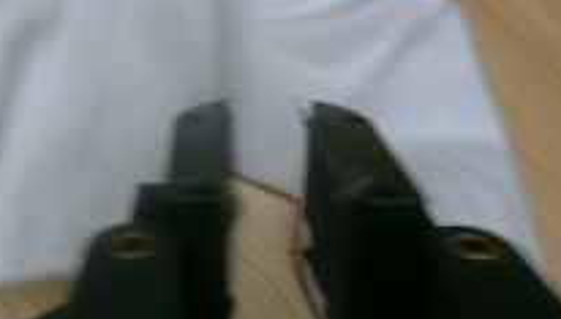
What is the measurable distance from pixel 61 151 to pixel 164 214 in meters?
0.070

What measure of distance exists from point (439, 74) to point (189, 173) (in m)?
0.126

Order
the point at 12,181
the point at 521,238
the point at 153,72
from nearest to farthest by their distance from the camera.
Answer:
the point at 12,181
the point at 153,72
the point at 521,238

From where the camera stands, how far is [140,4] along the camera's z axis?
156 mm

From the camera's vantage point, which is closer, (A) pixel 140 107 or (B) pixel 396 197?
(B) pixel 396 197

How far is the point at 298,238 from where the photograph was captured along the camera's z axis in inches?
6.41

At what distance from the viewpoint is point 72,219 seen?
0.436 ft

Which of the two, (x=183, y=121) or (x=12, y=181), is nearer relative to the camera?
(x=183, y=121)

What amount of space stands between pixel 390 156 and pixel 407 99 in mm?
100

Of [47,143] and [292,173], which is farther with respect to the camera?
[292,173]

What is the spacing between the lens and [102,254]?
0.227ft

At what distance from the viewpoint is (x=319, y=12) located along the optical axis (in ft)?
0.622

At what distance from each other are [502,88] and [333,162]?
129 millimetres

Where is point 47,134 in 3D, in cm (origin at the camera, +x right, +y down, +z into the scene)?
(-5.5, -0.6, 13.5)

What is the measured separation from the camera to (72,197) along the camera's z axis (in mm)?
134

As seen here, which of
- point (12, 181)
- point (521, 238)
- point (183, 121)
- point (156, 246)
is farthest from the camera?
point (521, 238)

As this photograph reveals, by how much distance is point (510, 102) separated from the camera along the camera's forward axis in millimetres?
197

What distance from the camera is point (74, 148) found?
0.137 m

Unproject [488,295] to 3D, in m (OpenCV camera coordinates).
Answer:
(0.022, 0.014, 0.067)

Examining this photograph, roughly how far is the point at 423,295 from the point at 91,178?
3.50 inches

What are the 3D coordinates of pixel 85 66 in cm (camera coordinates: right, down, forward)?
(-4.9, -2.3, 14.4)

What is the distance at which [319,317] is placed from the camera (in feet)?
0.515
